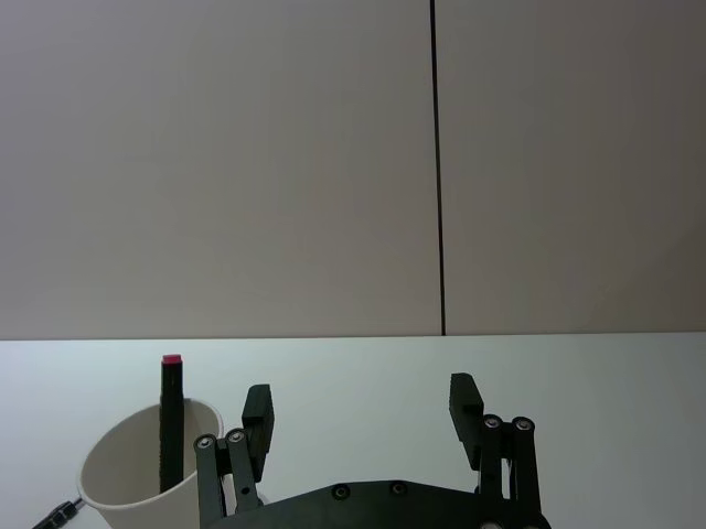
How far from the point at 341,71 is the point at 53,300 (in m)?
0.520

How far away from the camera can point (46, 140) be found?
50.9cm

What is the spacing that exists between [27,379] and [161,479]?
409 millimetres

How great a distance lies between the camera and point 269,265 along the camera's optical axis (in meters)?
0.542

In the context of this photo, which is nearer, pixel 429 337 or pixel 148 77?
pixel 148 77

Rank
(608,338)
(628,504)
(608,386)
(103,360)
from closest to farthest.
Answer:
1. (628,504)
2. (608,386)
3. (608,338)
4. (103,360)

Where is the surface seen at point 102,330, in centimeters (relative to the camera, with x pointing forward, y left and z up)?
(63.1, 36.3, -9.5)

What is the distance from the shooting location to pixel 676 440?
14.83 inches

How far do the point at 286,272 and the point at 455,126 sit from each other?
0.857 ft

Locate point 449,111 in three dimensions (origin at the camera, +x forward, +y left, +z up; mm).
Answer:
(430, -98, 152)

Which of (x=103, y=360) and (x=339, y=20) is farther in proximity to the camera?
(x=103, y=360)

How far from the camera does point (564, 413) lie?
41.7 cm

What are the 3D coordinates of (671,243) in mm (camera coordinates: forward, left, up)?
(453, -338, 23)

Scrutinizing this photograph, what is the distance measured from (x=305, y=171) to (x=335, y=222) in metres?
0.067

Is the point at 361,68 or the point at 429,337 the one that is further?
the point at 429,337

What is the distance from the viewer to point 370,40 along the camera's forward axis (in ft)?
1.351

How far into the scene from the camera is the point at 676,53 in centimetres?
37.7

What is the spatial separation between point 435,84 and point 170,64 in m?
0.274

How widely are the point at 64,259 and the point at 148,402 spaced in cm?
24.2

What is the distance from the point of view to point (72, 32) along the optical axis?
1.475 feet

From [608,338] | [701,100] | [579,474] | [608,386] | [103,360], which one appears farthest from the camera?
[103,360]

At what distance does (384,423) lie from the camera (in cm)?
43.3

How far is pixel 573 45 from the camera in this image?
0.388 metres
